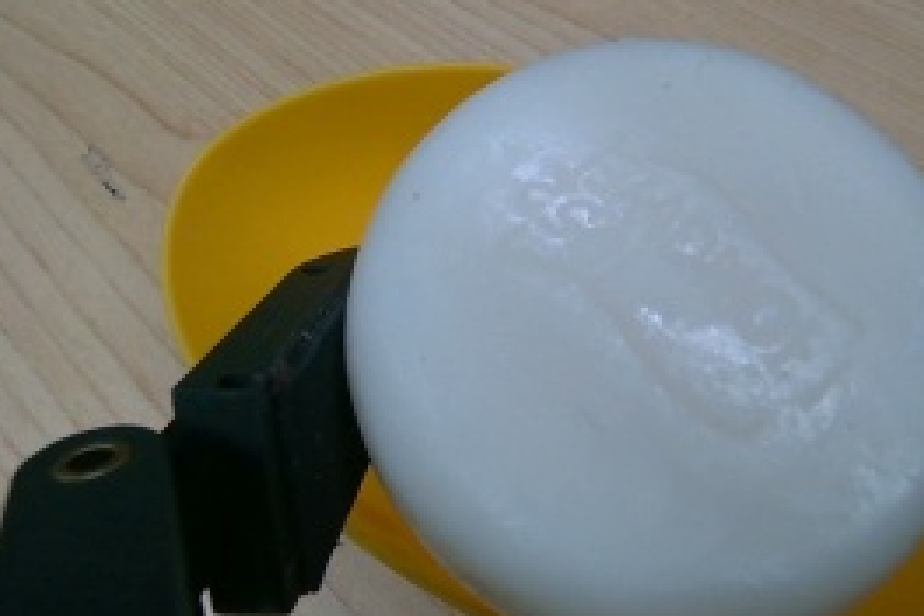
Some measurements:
<question>Hey, can you tell me if the round white soap bar is wider than 3 cm?</question>
<answer>Yes</answer>
<question>Which way, closer to the camera or farther from it, must the yellow bowl near (285, 183) be carried to arrive at the round white soap bar?</question>
<answer>Closer</answer>
<question>If the robot picked up the yellow bowl near (285, 183), which horizontal direction would it need to carry it to reach the round white soap bar?</question>
<answer>Right</answer>
<question>Assuming the round white soap bar stays put, should the yellow bowl near (285, 183) be carried down or up in the picture to reach it?</question>
<answer>Down</answer>
